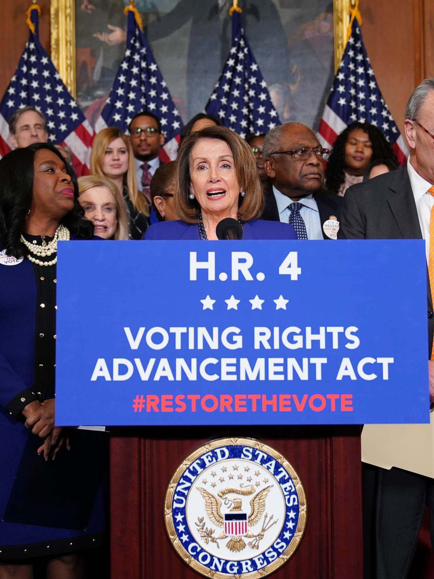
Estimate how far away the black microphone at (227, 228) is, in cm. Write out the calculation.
Opposite edges: (215, 229), (242, 229)
True size across the view ≈ 6.7 cm
Size in the image = 242 - 215 = 27 px
Focal length ≈ 810 px
Depth = focal length × true size / size in the image = 810 × 6.7 / 27 = 201.0 cm
